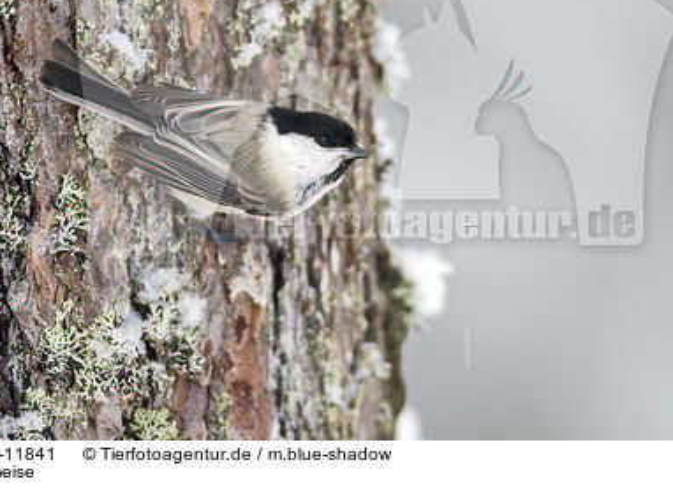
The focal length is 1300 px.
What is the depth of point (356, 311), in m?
0.528
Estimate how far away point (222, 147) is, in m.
0.444
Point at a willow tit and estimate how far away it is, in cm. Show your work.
Pixel: (214, 143)
Edges: (44, 87), (337, 182)
Apparent span = √((337 − 44)² + (182 − 87)²) = 308 px
Actual span ≈ 10.5 cm
Depth = focal length × actual span / apparent span = 1300 × 10.5 / 308 = 44.3 cm
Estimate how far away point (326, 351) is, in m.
0.504
